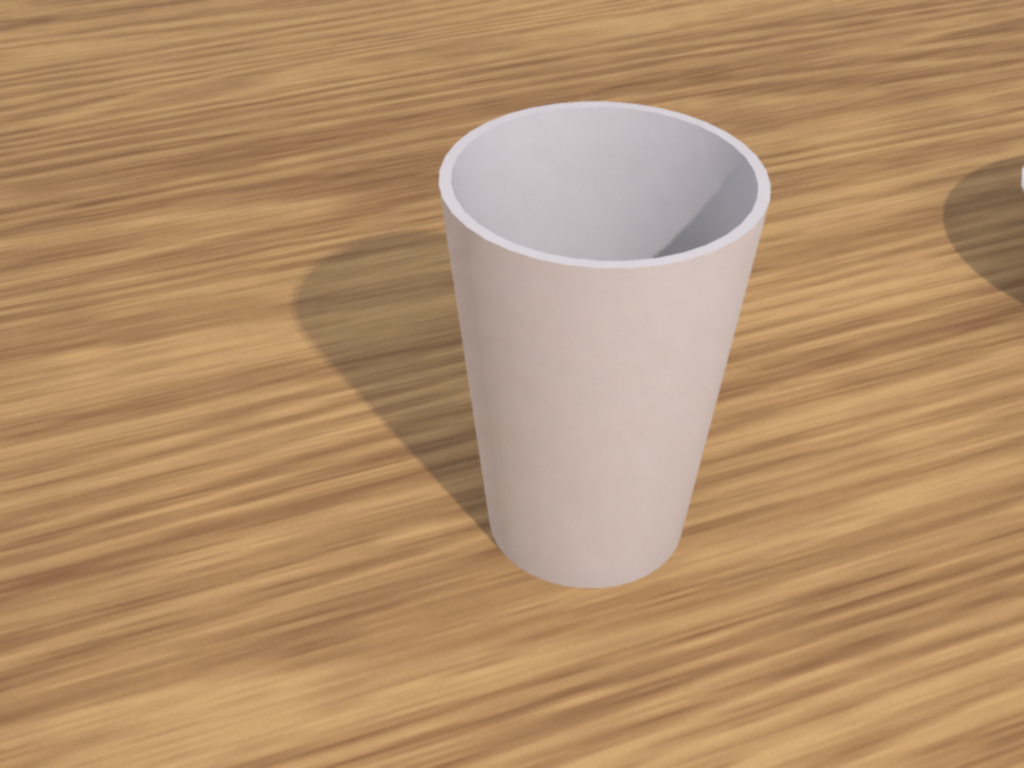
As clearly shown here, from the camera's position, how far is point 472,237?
0.33 meters

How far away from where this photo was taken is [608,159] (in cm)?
38.5

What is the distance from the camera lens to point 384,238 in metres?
0.54

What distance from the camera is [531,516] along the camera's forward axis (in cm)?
38.2

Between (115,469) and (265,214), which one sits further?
(265,214)

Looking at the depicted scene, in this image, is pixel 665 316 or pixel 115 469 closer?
pixel 665 316

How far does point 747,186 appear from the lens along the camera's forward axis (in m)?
0.35

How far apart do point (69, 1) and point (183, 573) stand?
16.50 inches

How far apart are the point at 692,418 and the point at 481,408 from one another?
5.5 centimetres

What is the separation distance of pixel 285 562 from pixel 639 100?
0.31 metres

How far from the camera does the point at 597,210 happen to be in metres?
0.39

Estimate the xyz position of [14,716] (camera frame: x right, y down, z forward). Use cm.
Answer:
(-12.6, 8.4, 35.9)

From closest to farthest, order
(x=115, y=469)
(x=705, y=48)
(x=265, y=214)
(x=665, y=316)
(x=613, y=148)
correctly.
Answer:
(x=665, y=316) → (x=613, y=148) → (x=115, y=469) → (x=265, y=214) → (x=705, y=48)

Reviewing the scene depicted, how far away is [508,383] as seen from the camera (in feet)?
1.16

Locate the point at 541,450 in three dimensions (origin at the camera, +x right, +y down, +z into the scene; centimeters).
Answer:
(0.8, 1.7, 36.2)

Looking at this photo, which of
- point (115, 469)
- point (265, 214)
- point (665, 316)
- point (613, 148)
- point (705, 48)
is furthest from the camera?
point (705, 48)

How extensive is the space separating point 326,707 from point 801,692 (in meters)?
0.12

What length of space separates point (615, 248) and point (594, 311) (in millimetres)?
78

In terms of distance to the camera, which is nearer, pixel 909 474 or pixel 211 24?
pixel 909 474

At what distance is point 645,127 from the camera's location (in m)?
0.38

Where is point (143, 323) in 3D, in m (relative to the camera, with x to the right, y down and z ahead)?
(-0.129, -0.021, 0.495)

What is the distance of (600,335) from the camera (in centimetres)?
33.0

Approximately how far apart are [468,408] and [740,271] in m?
0.14
